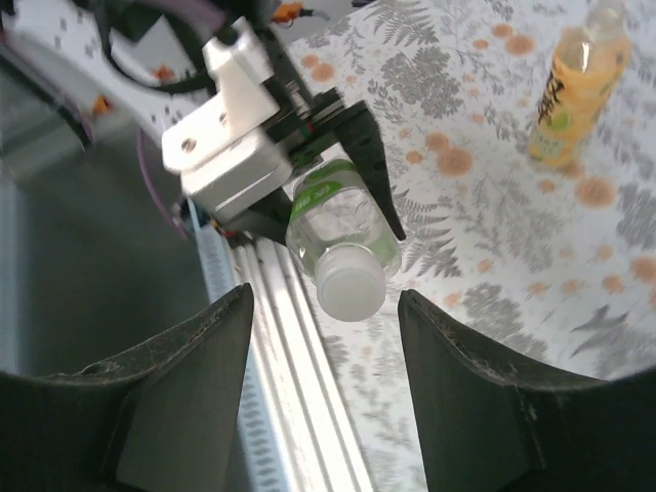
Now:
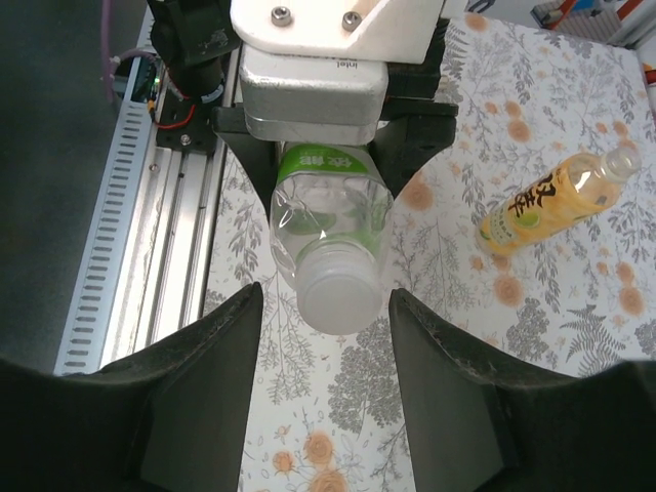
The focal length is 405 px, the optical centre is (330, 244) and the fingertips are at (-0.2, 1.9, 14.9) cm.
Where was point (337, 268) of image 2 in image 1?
[334, 267]
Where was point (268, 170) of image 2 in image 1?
[280, 230]
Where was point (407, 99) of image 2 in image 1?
[317, 124]
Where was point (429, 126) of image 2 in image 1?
[352, 128]
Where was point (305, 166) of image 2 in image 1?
[298, 211]
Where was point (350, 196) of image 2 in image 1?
[334, 211]
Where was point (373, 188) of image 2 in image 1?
[349, 195]
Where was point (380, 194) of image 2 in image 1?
[357, 196]
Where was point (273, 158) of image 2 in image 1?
[278, 218]
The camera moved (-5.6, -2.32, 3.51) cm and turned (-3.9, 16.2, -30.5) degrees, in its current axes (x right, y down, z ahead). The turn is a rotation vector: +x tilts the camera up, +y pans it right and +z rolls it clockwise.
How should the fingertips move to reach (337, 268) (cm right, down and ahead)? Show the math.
In image 1: (334, 267)
Lens distortion: small
Without the rotation = (334, 267) rotated by (3.9, -16.2, 30.5) degrees = (217, 209)
Parallax in x = 217 − 337 = -120 px
Pixels from centre = 217 − 330 = -113 px
Depth = (focal length × move right − pixels from centre × move ahead) ÷ parallax = (405 × (-5.6) − (-113) × 3.51) ÷ (-120) = (-2268 − (-396.63)) ÷ (-120) = -1871.37 ÷ (-120) = 15.6 cm
Right of the camera = (x − centre x) × depth ÷ focal length = (337 − 330) × 15.6 ÷ 405 = 0.3 cm
Down from the camera = (y − centre y) × depth ÷ focal length = (268 − 244) × 15.6 ÷ 405 = 0.9 cm
From the fingertips = (right, down, depth) − fingertips = (0.3, 0.9, 15.6) − (-0.2, 1.9, 14.9) = (0.5, -1.0, 0.7) cm
Is that point where the fingertips would close? maybe
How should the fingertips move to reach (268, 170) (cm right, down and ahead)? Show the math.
In image 1: (280, 230)
Lens distortion: small
Without the rotation = (280, 230) rotated by (3.9, -16.2, 30.5) degrees = (184, 144)
Parallax in x = 184 − 268 = -84 px
Pixels from centre = 184 − 330 = -146 px
Depth = (focal length × move right − pixels from centre × move ahead) ÷ parallax = (405 × (-5.6) − (-146) × 3.51) ÷ (-84) = (-2268 − (-512.46)) ÷ (-84) = -1755.54 ÷ (-84) = 20.9 cm
Right of the camera = (x − centre x) × depth ÷ focal length = (268 − 330) × 20.9 ÷ 405 = -3.2 cm
Down from the camera = (y − centre y) × depth ÷ focal length = (170 − 244) × 20.9 ÷ 405 = -3.8 cm
From the fingertips = (right, down, depth) − fingertips = (-3.2, -3.8, 20.9) − (-0.2, 1.9, 14.9) = (-3.0, -5.7, 6.0) cm
Is that point where the fingertips would close? no
